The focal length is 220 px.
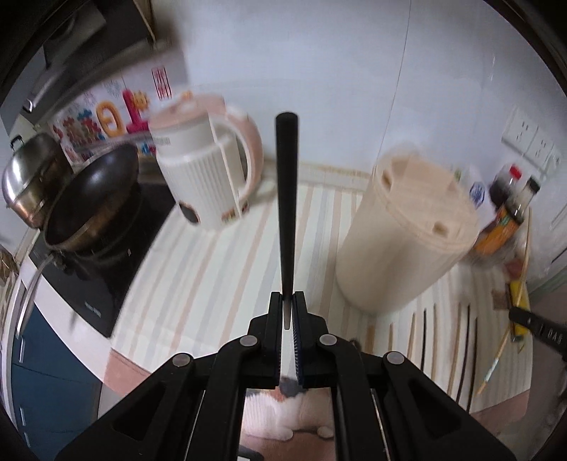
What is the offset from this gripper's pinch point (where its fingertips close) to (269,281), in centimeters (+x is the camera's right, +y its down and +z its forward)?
(-2.7, 3.4, 23.3)

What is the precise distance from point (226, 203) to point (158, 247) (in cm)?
17.9

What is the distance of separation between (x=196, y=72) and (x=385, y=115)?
372 millimetres

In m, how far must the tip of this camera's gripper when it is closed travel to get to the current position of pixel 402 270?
0.149

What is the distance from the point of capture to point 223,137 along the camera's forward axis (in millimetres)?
292

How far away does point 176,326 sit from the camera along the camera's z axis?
0.315 metres

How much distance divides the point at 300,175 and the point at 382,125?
21.6 centimetres

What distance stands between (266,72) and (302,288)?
15.23 inches

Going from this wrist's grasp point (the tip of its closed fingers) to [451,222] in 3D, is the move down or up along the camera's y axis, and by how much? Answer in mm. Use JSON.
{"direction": "up", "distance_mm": 53}

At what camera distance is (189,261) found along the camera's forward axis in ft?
1.254

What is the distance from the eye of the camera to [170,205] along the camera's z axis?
464 millimetres

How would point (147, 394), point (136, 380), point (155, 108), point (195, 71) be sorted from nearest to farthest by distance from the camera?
point (147, 394), point (136, 380), point (195, 71), point (155, 108)

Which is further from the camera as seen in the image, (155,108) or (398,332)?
(155,108)

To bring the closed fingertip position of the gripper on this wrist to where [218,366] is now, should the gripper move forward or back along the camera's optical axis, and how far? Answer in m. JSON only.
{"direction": "back", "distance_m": 0.069}

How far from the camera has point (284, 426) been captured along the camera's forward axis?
0.756 ft

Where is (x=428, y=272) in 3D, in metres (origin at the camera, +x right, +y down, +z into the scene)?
(0.154, 0.034, 0.194)

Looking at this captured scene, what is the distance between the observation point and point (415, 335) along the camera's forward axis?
29.8 centimetres

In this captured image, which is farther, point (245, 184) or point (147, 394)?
point (245, 184)

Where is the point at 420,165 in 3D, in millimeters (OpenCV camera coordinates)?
(174, -96, 229)

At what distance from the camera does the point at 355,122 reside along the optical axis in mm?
351

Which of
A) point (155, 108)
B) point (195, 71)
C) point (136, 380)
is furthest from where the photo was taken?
point (155, 108)

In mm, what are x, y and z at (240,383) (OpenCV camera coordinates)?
(-14, 46, 58)

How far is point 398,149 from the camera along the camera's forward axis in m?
0.367

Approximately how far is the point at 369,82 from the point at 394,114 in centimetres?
7.7

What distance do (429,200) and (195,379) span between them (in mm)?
243

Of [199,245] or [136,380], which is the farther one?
[199,245]

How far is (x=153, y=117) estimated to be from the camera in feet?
0.867
